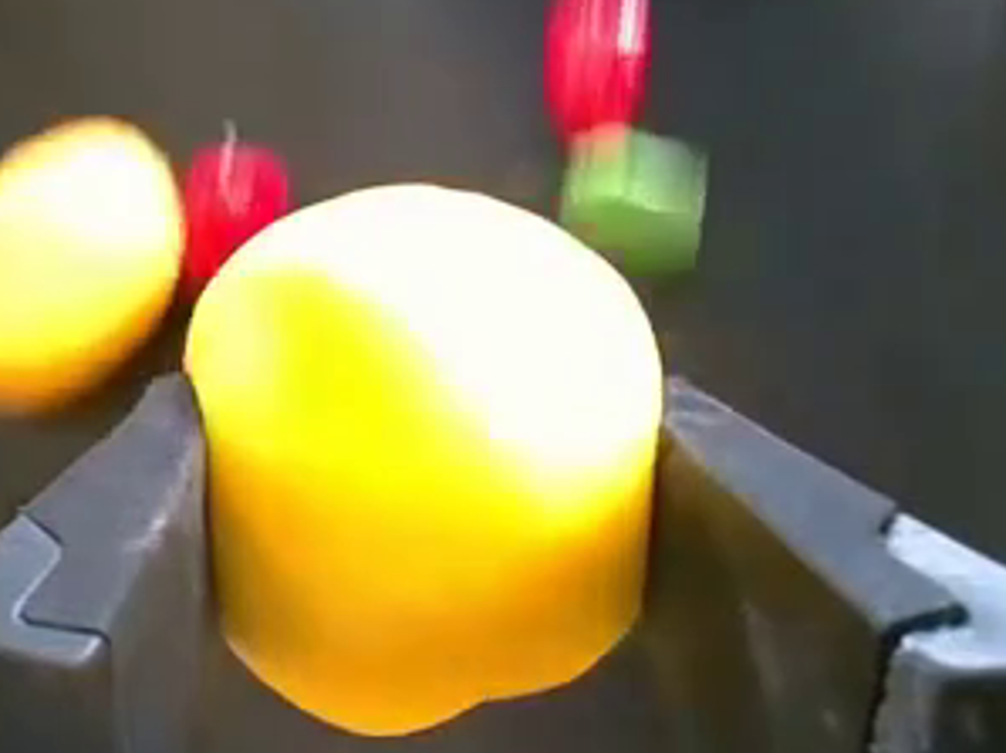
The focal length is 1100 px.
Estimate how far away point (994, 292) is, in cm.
26.5
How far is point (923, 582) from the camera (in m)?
0.065
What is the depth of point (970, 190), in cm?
27.4
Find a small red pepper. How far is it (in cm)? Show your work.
Position in the image: (602, 1)
Edge pixels: (545, 55), (646, 55)
Span in pixels = 646 − 545 = 101 px
True span ≈ 2.7 cm
Distance = focal length × true span / span in pixels = 1100 × 2.7 / 101 = 29.4 cm
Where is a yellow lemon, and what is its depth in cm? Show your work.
Position in the image: (420, 342)
Edge pixels: (400, 188), (469, 707)
Span in pixels = √((469 − 400)² + (707 − 188)²) = 524 px
True span ≈ 4.5 cm
Distance = focal length × true span / span in pixels = 1100 × 4.5 / 524 = 9.4 cm
